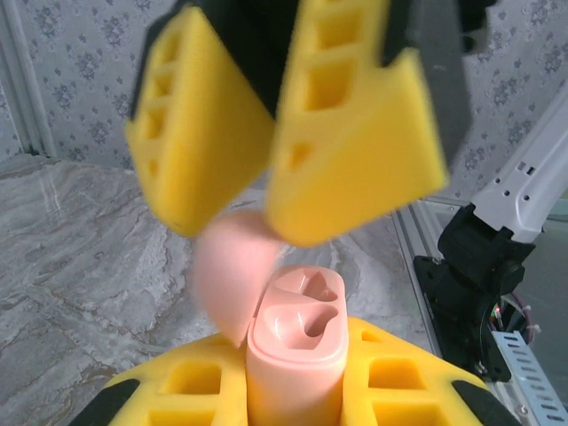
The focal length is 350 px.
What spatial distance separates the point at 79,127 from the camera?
702mm

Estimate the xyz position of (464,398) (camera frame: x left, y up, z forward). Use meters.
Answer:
(-0.028, -0.029, 0.053)

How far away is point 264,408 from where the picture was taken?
0.198ft

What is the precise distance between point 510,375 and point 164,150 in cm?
46.0

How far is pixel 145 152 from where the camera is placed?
0.258 ft

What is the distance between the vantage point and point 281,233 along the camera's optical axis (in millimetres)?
61

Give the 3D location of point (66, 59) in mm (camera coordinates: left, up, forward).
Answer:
(394, 281, 628)

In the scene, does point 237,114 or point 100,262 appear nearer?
point 237,114

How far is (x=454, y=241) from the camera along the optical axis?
1.269 feet

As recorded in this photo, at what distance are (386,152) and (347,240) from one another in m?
0.512

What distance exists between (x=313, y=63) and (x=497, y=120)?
2.246 feet

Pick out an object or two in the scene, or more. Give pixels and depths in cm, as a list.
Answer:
- open case [298,356]: 5.7 cm

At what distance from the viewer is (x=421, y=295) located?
47.0cm

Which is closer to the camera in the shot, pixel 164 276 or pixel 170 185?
pixel 170 185

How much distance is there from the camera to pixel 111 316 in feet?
1.277

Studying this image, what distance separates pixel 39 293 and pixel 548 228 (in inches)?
33.98

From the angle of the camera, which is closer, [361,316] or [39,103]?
[361,316]

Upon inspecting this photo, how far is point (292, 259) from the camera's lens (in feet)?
1.651
